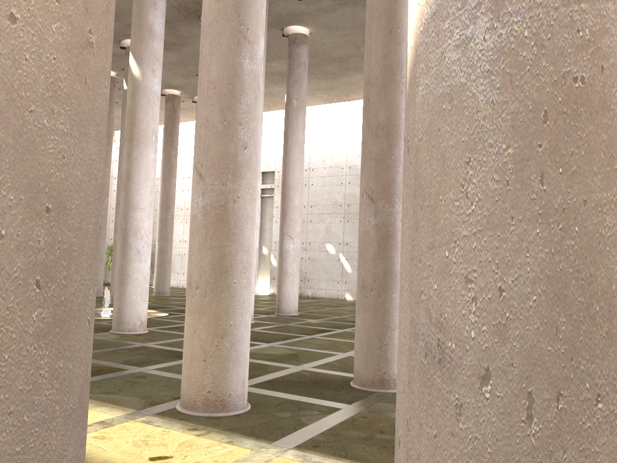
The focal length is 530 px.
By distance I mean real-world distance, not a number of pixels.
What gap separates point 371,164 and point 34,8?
6.41 metres

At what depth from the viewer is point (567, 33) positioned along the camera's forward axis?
154 centimetres

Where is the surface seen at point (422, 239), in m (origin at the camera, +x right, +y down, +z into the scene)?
(0.37, 0.03, 1.74)

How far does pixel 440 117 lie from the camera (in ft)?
5.58

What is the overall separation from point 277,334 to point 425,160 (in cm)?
1218

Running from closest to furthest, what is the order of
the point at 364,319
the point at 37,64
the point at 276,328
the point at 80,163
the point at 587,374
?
the point at 587,374 < the point at 37,64 < the point at 80,163 < the point at 364,319 < the point at 276,328

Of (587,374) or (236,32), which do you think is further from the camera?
(236,32)

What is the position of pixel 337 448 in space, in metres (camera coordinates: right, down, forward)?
(0.28, 2.09, 5.14)

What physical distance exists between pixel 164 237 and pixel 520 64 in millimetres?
26589

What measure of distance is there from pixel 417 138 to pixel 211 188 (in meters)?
4.72

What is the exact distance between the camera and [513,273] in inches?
60.1

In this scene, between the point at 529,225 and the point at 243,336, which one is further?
the point at 243,336

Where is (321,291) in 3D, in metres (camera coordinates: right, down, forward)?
(0.72, 3.34, 29.77)

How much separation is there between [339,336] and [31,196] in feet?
40.4

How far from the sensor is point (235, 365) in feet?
20.4

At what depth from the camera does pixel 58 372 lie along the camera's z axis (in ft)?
6.21

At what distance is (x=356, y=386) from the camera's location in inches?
307

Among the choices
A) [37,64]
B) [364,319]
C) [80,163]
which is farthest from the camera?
[364,319]

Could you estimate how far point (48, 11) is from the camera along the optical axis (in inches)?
73.3

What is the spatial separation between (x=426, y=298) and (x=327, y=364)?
26.9 ft

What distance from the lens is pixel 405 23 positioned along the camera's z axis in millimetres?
8023

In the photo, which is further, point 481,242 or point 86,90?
point 86,90

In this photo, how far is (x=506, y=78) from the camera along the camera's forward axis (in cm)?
157
